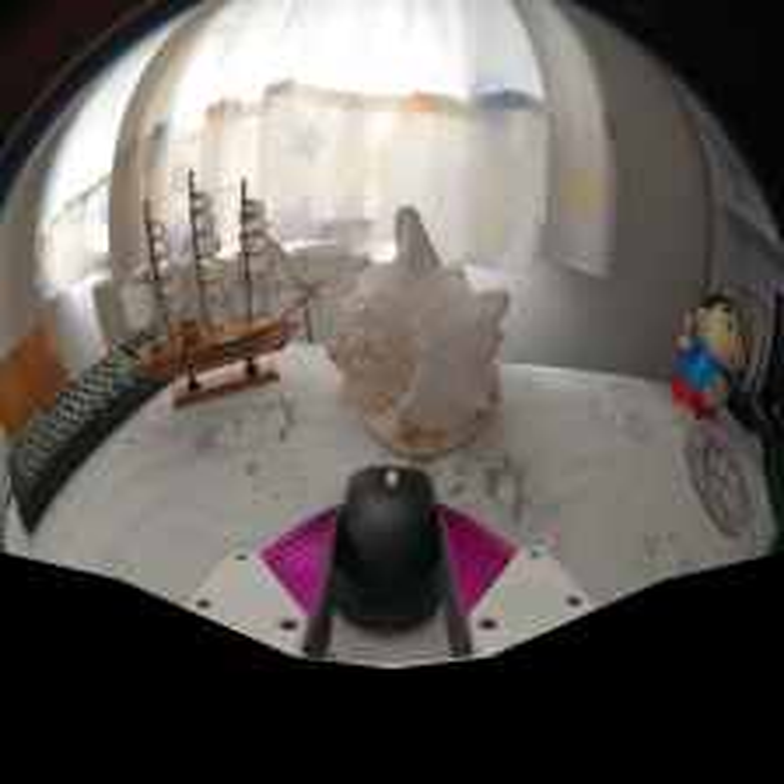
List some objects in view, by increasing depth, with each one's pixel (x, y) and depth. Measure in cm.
- round purple coaster: [474, 554]; 10.4 cm
- white conch seashell: [414, 344]; 24.3 cm
- wooden model sailing ship: [187, 348]; 25.2 cm
- brown wooden board: [232, 379]; 31.4 cm

